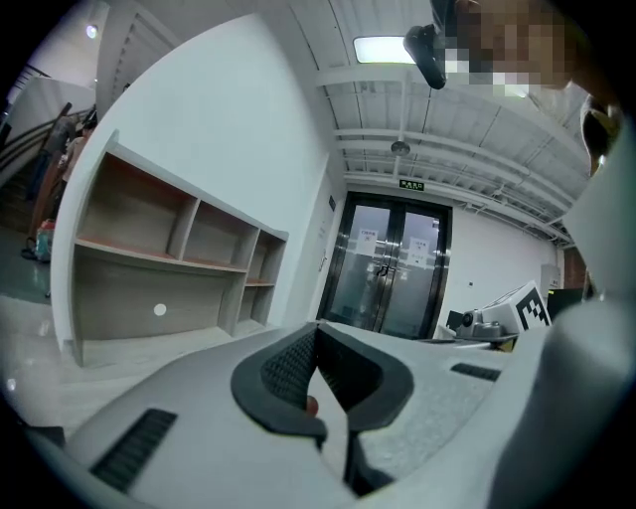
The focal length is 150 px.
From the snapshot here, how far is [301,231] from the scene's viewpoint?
1.34m

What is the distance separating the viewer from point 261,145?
693mm

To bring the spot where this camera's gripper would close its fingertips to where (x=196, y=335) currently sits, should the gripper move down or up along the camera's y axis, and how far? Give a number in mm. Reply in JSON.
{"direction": "down", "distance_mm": 314}

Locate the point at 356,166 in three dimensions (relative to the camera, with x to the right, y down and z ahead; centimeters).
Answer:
(67.0, -143.3, 225.4)

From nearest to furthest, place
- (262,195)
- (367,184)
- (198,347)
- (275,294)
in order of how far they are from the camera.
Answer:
(198,347)
(262,195)
(275,294)
(367,184)

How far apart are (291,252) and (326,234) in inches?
37.90

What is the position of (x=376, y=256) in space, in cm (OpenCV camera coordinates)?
(99.5, 7.5, 238.0)

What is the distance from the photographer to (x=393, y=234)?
2.35m

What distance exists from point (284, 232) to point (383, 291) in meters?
1.98

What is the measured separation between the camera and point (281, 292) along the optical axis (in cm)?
122.2

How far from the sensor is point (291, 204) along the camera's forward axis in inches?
43.09

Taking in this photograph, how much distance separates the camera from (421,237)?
2173mm

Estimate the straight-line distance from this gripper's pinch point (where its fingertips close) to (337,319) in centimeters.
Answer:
256.1

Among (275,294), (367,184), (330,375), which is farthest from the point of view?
(367,184)

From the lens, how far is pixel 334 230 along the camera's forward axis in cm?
239.6

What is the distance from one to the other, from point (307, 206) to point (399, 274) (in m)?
1.83

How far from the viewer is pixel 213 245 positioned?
59.2 centimetres

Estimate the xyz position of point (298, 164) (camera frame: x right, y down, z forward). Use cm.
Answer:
(-13.3, -67.8, 105.4)

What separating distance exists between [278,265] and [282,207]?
1.347 feet

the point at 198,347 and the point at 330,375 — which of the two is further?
the point at 198,347

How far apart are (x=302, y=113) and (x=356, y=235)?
1997 mm

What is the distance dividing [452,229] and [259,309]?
2.87 m

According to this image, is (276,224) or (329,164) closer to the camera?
(276,224)

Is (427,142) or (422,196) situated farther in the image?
(422,196)

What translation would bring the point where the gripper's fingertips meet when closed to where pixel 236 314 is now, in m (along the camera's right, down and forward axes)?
(-0.384, 0.240, 0.519)

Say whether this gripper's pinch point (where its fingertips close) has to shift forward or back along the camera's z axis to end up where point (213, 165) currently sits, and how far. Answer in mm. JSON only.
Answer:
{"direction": "forward", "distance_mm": 386}

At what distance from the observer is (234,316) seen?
631 millimetres
